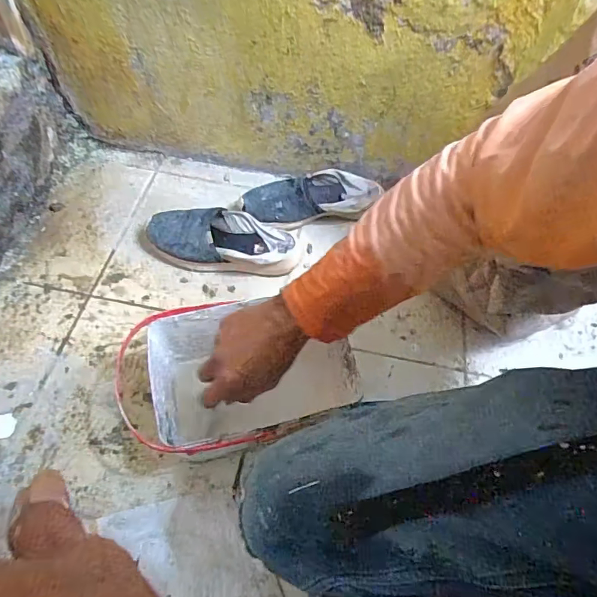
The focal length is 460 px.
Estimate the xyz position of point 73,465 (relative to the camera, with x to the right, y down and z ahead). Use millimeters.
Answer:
(-291, 216, 588)

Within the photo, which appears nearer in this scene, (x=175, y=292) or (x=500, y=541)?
(x=500, y=541)

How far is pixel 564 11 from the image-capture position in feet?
1.94

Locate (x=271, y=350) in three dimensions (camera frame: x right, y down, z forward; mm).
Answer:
(-29, 56, 489)

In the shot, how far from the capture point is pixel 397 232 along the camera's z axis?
40.5 cm

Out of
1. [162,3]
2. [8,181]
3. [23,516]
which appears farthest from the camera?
[8,181]

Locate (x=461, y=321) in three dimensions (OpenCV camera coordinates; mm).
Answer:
(267, 38, 748)

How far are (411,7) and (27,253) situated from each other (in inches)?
27.80

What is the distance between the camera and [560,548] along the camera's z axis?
0.32 metres

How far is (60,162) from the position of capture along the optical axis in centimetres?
86.5

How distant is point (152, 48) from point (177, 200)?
9.89 inches

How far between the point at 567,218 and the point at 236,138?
2.189 ft

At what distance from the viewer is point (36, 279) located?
737 mm

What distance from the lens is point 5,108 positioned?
704 mm

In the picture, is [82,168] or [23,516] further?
[82,168]

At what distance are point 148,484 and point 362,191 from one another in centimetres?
60.6

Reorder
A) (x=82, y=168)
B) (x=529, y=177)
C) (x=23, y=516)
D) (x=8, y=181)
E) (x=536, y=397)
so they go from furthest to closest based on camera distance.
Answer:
(x=82, y=168) > (x=8, y=181) > (x=536, y=397) > (x=529, y=177) > (x=23, y=516)

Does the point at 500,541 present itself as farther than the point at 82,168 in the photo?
No

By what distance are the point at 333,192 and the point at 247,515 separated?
61.7 cm

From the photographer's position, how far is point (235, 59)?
723 mm

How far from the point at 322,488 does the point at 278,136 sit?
0.65 metres

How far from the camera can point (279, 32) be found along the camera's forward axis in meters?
0.68

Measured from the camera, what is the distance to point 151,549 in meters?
0.53
